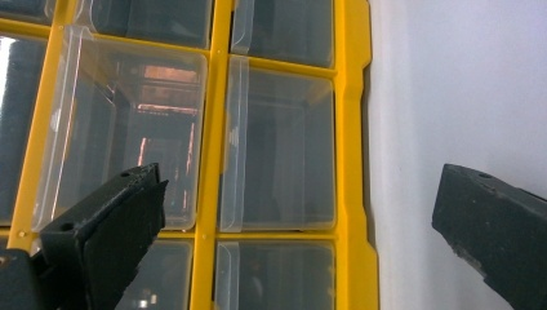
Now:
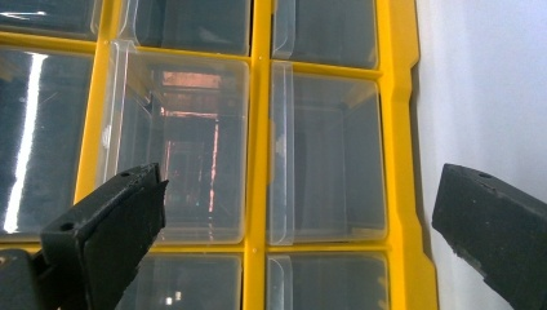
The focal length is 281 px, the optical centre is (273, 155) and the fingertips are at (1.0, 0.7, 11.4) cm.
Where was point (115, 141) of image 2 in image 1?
[65, 125]
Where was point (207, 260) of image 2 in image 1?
[158, 245]
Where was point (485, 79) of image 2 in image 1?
[421, 79]
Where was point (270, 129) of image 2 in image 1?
[225, 121]
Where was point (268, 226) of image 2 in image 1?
[219, 213]
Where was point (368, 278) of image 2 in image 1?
[316, 265]
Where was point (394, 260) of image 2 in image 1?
[340, 248]
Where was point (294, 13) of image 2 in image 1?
[253, 11]
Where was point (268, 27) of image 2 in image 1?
[229, 23]
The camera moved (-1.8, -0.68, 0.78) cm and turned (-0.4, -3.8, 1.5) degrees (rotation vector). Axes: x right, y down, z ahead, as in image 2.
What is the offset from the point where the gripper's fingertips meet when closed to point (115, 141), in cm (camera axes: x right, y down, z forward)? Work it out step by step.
In image 1: (65, 125)
Lens distortion: small
Without the rotation = (65, 125) rotated by (0.4, 3.8, -1.5) degrees = (92, 129)
Disparity in x = 92 − 115 = -23 px
Pixels from centre = 92 − 273 = -181 px
Depth = (focal length × move right − pixels from centre × move ahead) / disparity = (281 × (-1.8) − (-181) × 0.78) / (-23) = (-505.8 − (-141.18)) / (-23) = -364.62 / (-23) = 15.9 cm
Right of the camera = (x − centre x) × depth / focal length = (115 − 273) × 15.9 / 281 = -8.9 cm
Down from the camera = (y − centre y) × depth / focal length = (141 − 155) × 15.9 / 281 = -0.8 cm
Offset = (right, down, depth) − fingertips = (-8.9, -0.8, 15.9) − (1.0, 0.7, 11.4) = (-9.9, -1.5, 4.5) cm
Between the fingers? no
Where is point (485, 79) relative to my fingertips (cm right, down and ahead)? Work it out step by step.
In image 1: (421, 79)
Lens distortion: small
Without the rotation = (421, 79) rotated by (0.4, 3.8, -1.5) degrees = (444, 70)
Disparity in x = 444 − 485 = -41 px
Pixels from centre = 444 − 273 = 171 px
Depth = (focal length × move right − pixels from centre × move ahead) / disparity = (281 × (-1.8) − 171 × 0.78) / (-41) = (-505.8 − 133.38) / (-41) = -639.18 / (-41) = 15.6 cm
Right of the camera ≈ 11.9 cm
Down from the camera ≈ -4.3 cm
Offset = (right, down, depth) − fingertips = (11.9, -4.3, 15.6) − (1.0, 0.7, 11.4) = (10.9, -5.0, 4.2) cm
Between the fingers? no
